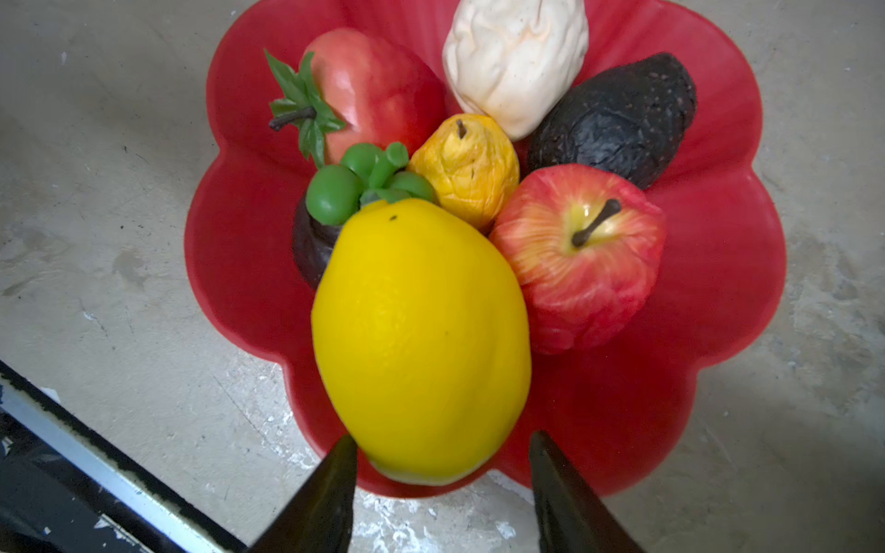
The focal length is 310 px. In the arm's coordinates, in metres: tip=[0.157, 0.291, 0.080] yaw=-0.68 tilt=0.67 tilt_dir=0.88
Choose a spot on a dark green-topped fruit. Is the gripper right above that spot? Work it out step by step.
Dark green-topped fruit: at (335, 191)
Where the gripper would land: (438, 452)
Offset right in the image ≈ -0.037 m
Offset up in the image ≈ 0.081 m
Image right, in the arm's axes = (cos(yaw), sin(yaw)) = (cos(-0.68), sin(-0.68)) = (0.778, -0.629)
Image up, in the arm's axes = (-sin(yaw), cos(yaw)) = (0.629, 0.778)
Move = offset right × image right + offset up × image up = -0.037 × (0.778, -0.629) + 0.081 × (0.629, 0.778) = (0.022, 0.086) m
Target = tip + move = (0.157, 0.291) + (0.022, 0.086) = (0.179, 0.377) m
Length of the move = √(0.022² + 0.086²) = 0.089 m
Lined up (within 0.02 m)? 0.089 ≥ 0.02, so no
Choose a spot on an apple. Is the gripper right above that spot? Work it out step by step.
Apple: at (582, 254)
Where the gripper would land: (438, 452)
Offset right in the image ≈ 0.049 m
Offset up in the image ≈ 0.057 m
Image right, in the arm's axes = (cos(yaw), sin(yaw)) = (cos(-0.68), sin(-0.68)) = (0.778, -0.629)
Image up, in the arm's axes = (-sin(yaw), cos(yaw)) = (0.629, 0.778)
Move = offset right × image right + offset up × image up = 0.049 × (0.778, -0.629) + 0.057 × (0.629, 0.778) = (0.074, 0.014) m
Target = tip + move = (0.157, 0.291) + (0.074, 0.014) = (0.231, 0.305) m
Length of the move = √(0.074² + 0.014²) = 0.075 m
Lined up (within 0.02 m)? 0.075 ≥ 0.02, so no
